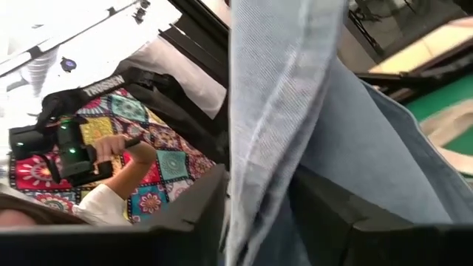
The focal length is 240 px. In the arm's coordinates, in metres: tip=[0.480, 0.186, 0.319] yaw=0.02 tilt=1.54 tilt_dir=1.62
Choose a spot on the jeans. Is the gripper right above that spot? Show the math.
Jeans: pixel (263, 148)
Where the gripper would land: below the image
Gap right in the image ~ 0.014 m
Gap up in the image ~ -0.010 m, after correcting for the viewing angle (in raw pixels, the point is above the landing spot)
Image right, in the arm's axes = (cos(yaw), sin(yaw)) = (cos(0.02), sin(0.02)) = (1.000, 0.020)
Image up, in the arm's axes = (-sin(yaw), cos(yaw)) = (-0.020, 1.000)
Move = gap right * image right + gap up * image up = 0.014 * (1.000, 0.020) + (-0.010) * (-0.020, 1.000) = (0.014, -0.010) m
Goal = tip + move = (0.480, 0.186) + (0.014, -0.010) = (0.494, 0.176) m
Length of the move = sqrt(0.014**2 + (-0.010)**2) = 0.017 m
Lined up (within 0.02 m)? 0.017 < 0.02, so yes
